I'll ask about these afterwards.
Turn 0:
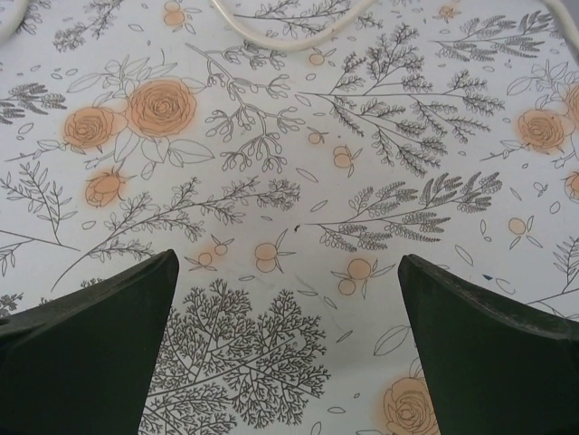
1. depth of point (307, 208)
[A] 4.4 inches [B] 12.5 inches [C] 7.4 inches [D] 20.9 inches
[C] 7.4 inches
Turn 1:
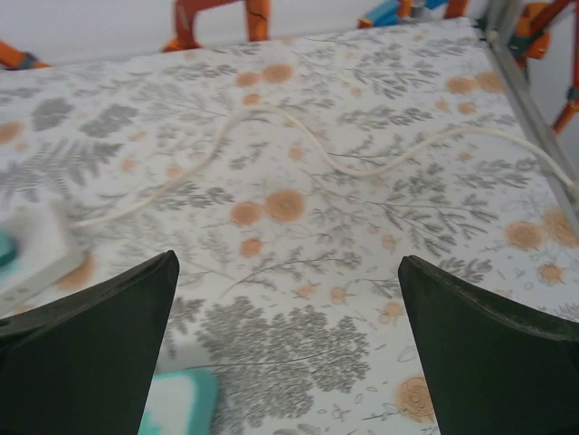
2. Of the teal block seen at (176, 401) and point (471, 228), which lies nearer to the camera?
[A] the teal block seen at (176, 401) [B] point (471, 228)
[A] the teal block seen at (176, 401)
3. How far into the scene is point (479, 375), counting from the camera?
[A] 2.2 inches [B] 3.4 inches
[B] 3.4 inches
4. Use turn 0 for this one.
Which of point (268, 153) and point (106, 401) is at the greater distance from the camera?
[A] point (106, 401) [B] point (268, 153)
[B] point (268, 153)
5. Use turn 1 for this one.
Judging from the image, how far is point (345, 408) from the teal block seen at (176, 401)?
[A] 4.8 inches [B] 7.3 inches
[A] 4.8 inches
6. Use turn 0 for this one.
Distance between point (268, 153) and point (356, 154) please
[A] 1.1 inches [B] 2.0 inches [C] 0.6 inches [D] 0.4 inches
[B] 2.0 inches
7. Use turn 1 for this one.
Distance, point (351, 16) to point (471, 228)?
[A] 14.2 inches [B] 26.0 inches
[A] 14.2 inches
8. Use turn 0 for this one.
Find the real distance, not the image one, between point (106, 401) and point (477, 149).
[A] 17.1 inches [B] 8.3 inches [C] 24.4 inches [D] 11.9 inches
[B] 8.3 inches
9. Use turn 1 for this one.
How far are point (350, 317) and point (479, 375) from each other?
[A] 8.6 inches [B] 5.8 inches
[A] 8.6 inches
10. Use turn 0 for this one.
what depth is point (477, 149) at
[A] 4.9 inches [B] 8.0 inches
[B] 8.0 inches
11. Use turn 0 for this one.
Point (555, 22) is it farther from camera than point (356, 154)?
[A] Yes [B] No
[A] Yes
